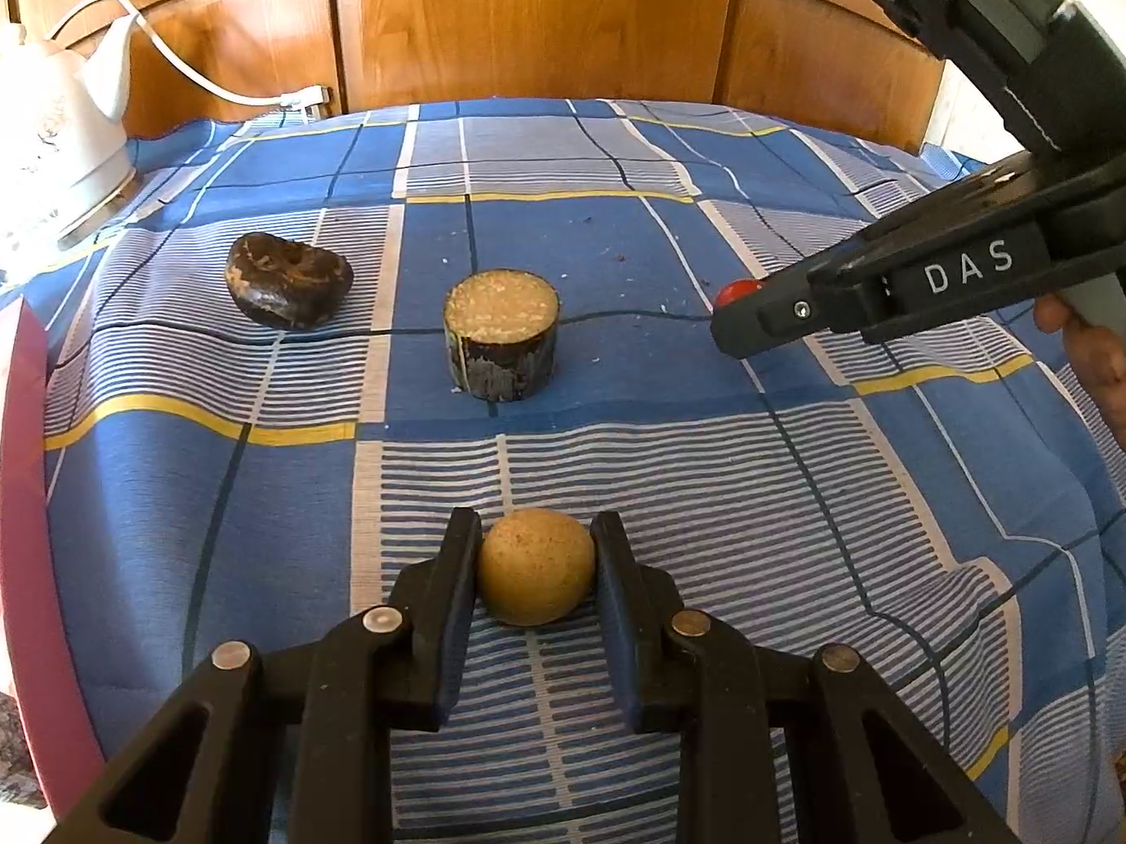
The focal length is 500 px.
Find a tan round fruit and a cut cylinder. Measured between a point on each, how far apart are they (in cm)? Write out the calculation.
Tan round fruit: pixel (536, 557), depth ≈ 10.0 cm
Cut cylinder: pixel (500, 317), depth ≈ 14.6 cm
Gap in the image plane ≈ 5.7 cm
Depth gap = 14.6 - 10.0 = 4.6 cm
Distance = √(gap in the image plane² + depth gap²) = √(5.7² + 4.6²) = 7.3 cm
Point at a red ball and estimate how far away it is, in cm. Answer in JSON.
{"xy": [727, 295], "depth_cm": 16.0}
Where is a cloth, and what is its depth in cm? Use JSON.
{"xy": [932, 502], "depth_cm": 13.0}
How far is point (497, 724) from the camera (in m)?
0.089
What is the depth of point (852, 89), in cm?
44.5
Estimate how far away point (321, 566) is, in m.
0.113
